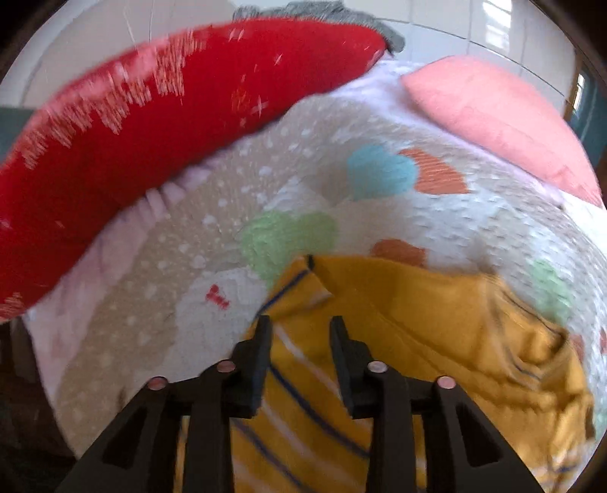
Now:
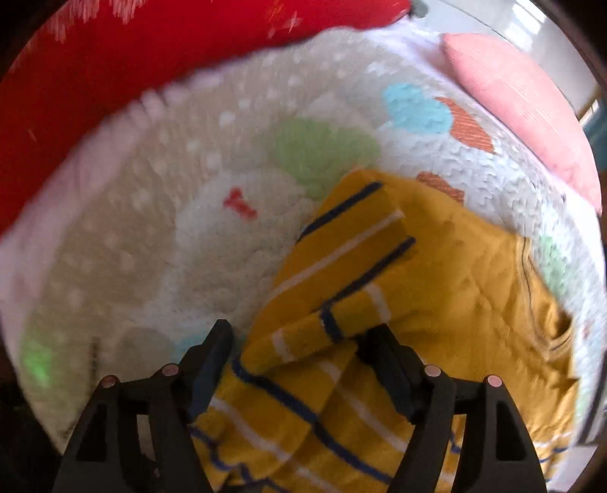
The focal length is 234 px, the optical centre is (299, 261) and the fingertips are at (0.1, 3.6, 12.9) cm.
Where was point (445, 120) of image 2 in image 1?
[410, 175]
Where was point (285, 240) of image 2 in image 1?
[249, 325]
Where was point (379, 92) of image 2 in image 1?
[341, 163]
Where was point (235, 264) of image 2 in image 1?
[214, 342]
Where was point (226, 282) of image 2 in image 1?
[208, 355]
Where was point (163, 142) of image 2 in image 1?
[162, 243]
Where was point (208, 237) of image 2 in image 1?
[196, 322]
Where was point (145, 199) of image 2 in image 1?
[153, 291]
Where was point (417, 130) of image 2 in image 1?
[378, 195]
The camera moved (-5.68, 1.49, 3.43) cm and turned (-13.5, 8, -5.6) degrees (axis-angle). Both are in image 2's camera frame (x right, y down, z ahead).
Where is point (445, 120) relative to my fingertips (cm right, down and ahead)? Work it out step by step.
Same point in image 1: (410, 175)
Lens distortion: too large to triangulate
Estimated depth ≈ 19.2 cm
Right of the camera ≈ 16.8 cm
Down from the camera ≈ -16.1 cm
Offset = (right, down, depth) - fingertips = (16.8, -16.1, 19.2) - (0.1, 3.6, 12.9) = (16.7, -19.7, 6.3) cm
Between the fingers? no
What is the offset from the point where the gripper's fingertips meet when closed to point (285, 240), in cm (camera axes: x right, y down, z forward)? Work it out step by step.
Same point in image 1: (249, 325)
Lens distortion: small
Corrected for the turn = (249, 325) rotated by (13.5, -8, 5.6) degrees = (212, 263)
Shift in x = 212 - 285 = -73 px
Pixels from centre = 212 - 299 = -87 px
Depth = (focal length · move right - pixels from centre · move ahead) / shift = (234 · (-5.68) - (-87) · 3.43) / (-73) = (-1329.12 - (-298.41)) / (-73) = -1030.71 / (-73) = 14.1 cm
Right of the camera = (x - centre x) · depth / focal length = (285 - 299) · 14.1 / 234 = -0.8 cm
Down from the camera = (y - centre y) · depth / focal length = (240 - 261) · 14.1 / 234 = -1.3 cm
Offset = (right, down, depth) - fingertips = (-0.8, -1.3, 14.1) - (0.1, 3.6, 12.9) = (-0.9, -4.9, 1.2) cm
Between the fingers? no
